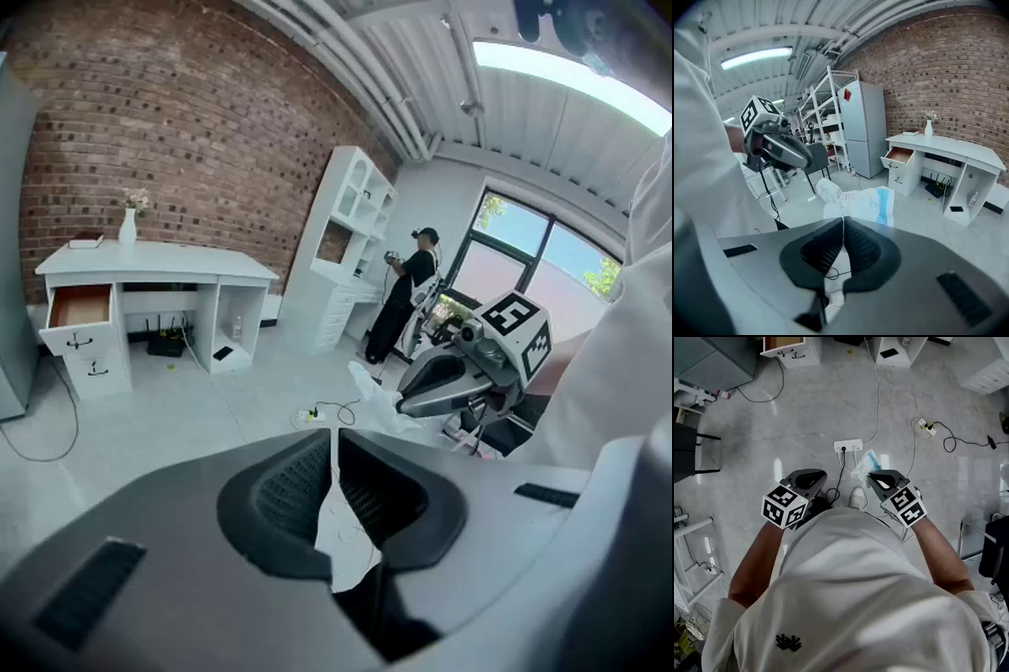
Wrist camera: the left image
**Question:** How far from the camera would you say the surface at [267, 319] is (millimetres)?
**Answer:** about 2344 millimetres

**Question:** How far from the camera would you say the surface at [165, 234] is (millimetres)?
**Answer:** about 1126 millimetres

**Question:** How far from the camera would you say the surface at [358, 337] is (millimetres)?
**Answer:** about 2938 millimetres

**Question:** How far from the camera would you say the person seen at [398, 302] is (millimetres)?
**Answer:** about 2194 millimetres

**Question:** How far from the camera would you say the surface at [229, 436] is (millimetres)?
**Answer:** about 1052 millimetres

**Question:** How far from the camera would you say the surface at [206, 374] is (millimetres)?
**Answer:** about 1376 millimetres

